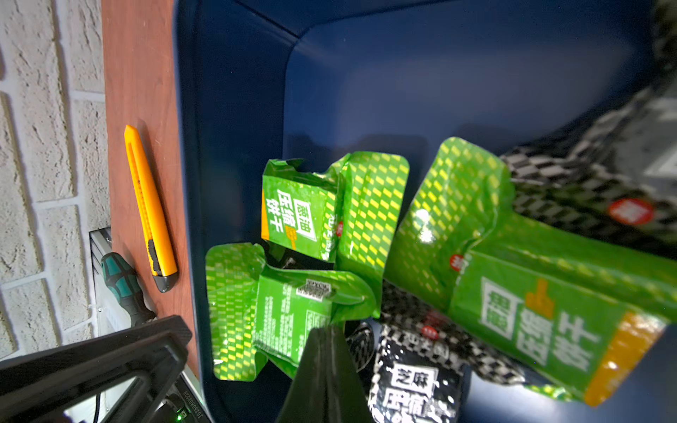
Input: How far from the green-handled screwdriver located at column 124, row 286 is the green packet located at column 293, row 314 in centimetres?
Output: 31.9
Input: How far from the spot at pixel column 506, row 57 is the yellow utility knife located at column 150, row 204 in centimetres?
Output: 27.7
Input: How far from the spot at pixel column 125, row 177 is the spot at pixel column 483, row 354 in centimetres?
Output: 37.0
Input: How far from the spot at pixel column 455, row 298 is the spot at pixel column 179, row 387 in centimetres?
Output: 34.4
